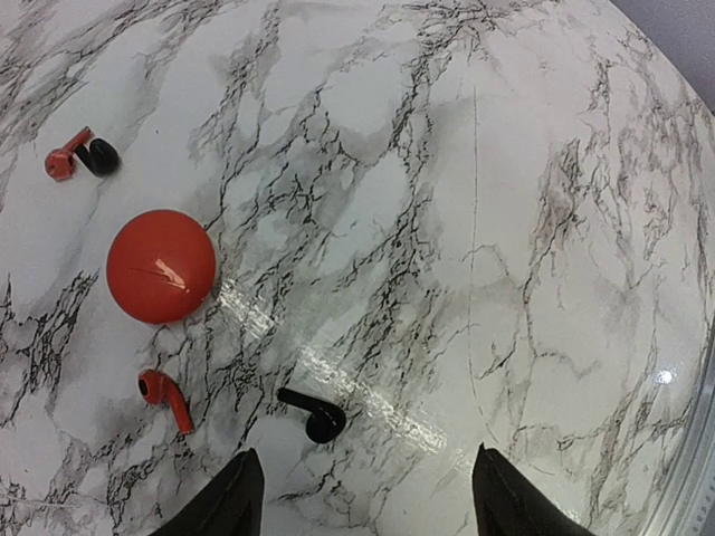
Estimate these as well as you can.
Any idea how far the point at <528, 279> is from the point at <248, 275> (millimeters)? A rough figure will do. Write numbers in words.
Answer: one hundred forty-six millimetres
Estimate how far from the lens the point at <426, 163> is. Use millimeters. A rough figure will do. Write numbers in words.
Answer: one hundred ninety-five millimetres
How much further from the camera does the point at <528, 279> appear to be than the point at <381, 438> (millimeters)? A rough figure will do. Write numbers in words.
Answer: thirty-three millimetres
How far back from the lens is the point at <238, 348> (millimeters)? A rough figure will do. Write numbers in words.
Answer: one hundred fifty-seven millimetres
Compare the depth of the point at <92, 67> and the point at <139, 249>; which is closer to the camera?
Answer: the point at <139, 249>
